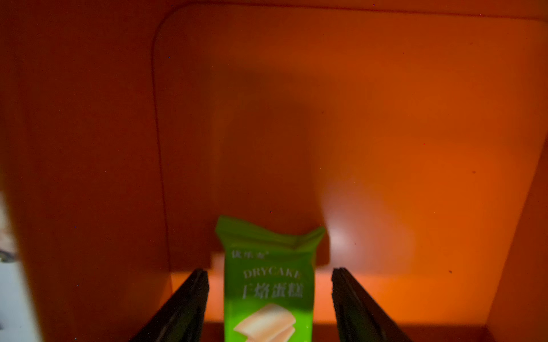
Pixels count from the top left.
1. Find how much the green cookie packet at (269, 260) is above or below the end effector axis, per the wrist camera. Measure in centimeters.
1.5 cm up
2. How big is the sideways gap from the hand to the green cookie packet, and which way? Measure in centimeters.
0.1 cm left
